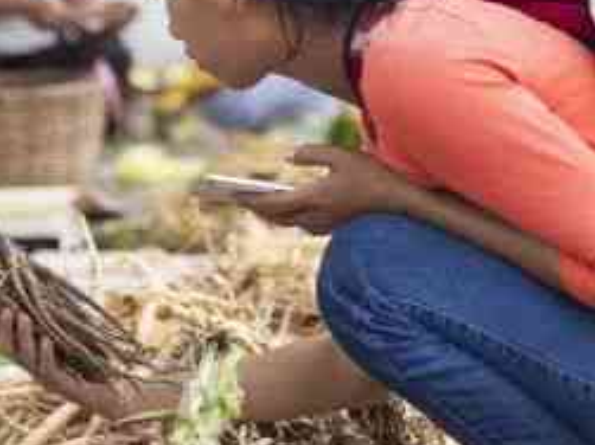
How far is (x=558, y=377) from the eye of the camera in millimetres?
3581

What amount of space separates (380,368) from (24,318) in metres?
0.57

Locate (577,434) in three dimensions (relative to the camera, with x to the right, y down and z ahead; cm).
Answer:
(37, 28, 368)

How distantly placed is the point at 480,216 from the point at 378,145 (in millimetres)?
203

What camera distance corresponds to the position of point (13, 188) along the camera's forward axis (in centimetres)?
767

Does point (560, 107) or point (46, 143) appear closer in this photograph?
point (560, 107)

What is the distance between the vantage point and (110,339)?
3902 millimetres

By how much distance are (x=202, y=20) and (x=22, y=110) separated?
4090 millimetres

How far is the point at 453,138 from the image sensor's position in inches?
135

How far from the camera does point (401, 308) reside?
11.8 ft

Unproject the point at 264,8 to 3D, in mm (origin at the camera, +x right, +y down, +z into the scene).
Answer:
(-44, -287, 3640)

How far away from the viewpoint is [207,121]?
11.4 meters

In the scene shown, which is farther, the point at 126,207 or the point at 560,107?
the point at 126,207

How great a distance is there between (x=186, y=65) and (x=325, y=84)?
7354 millimetres

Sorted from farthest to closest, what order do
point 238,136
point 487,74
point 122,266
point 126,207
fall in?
1. point 238,136
2. point 126,207
3. point 122,266
4. point 487,74

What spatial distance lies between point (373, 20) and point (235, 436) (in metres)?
0.80

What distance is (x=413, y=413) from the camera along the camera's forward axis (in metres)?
4.49

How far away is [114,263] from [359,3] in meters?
2.60

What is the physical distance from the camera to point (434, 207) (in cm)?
356

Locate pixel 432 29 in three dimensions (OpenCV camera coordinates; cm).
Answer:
(17, -24, 345)

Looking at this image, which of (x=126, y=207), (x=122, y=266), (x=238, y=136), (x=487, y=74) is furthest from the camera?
(x=238, y=136)

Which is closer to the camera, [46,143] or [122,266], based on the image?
[122,266]

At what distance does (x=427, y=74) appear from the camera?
11.2ft
